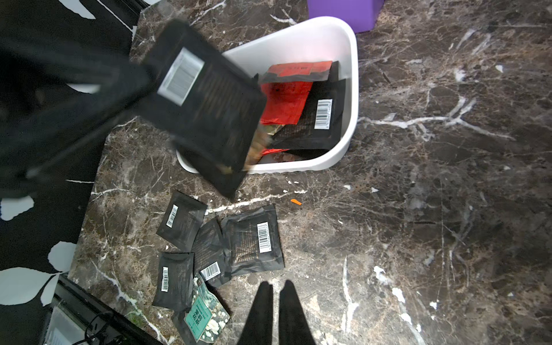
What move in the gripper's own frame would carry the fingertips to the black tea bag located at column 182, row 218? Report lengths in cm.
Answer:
Left by 15.5 cm, then down by 11.8 cm, then forward by 20.2 cm
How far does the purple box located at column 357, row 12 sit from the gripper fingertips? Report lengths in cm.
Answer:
Around 30.5 cm
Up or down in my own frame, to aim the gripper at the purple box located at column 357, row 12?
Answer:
Up
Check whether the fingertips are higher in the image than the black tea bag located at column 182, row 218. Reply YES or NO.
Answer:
NO
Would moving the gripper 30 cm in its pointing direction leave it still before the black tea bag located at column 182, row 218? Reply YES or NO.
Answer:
NO
